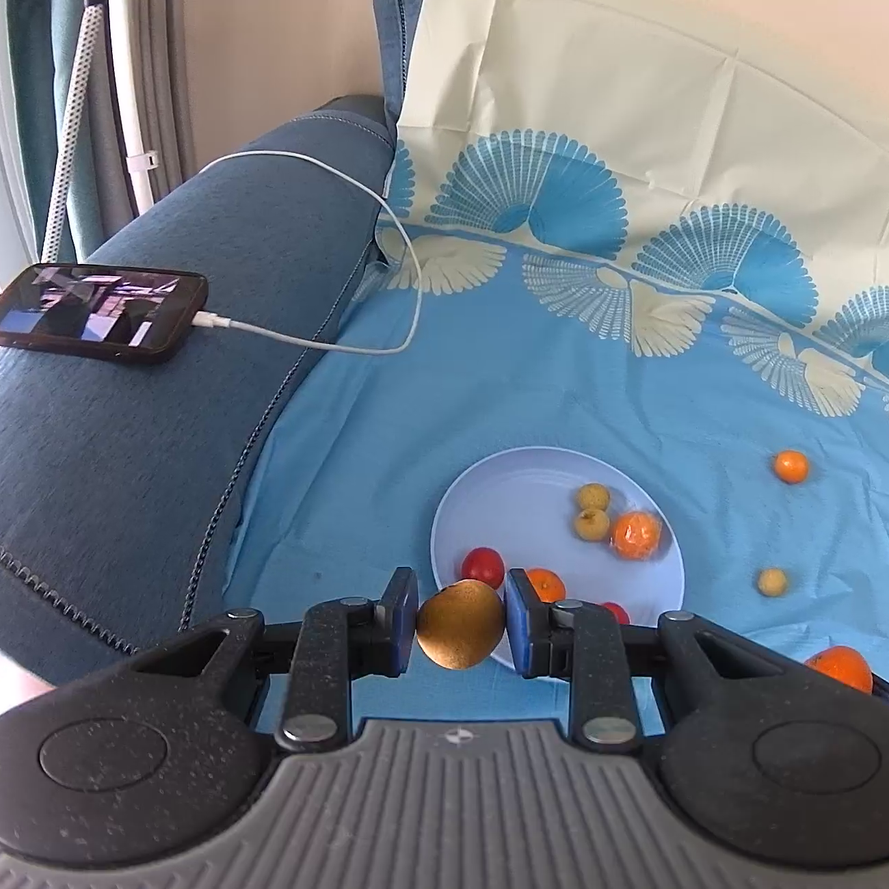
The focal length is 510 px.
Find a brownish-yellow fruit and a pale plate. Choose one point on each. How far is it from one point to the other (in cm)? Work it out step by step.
Brownish-yellow fruit: at (461, 623), depth ≈ 13.0 cm
Pale plate: at (478, 507), depth ≈ 38.0 cm
Gap in the image plane ≈ 1.3 cm
Depth gap = 38.0 - 13.0 = 25.0 cm
Total distance = √(gap in the image plane² + depth gap²) = √(1.3² + 25.0²) = 25.0 cm
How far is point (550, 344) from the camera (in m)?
0.52
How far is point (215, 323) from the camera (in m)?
0.26
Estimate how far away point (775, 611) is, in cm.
36.2
